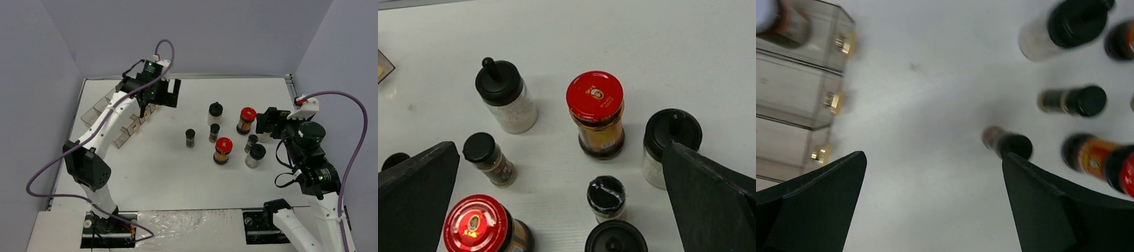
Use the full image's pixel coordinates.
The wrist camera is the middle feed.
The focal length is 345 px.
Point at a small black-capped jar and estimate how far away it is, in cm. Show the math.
Pixel: (606, 199)
Edge pixels: (588, 201), (626, 193)
Span in pixels = sqrt((626 - 588)^2 + (201 - 193)^2) = 39 px
Real span: about 4.0 cm
Distance = focal length * real span / span in pixels = 345 * 4.0 / 39 = 35.4 cm
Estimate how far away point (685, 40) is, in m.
0.572
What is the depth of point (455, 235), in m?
0.335
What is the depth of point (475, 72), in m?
0.616
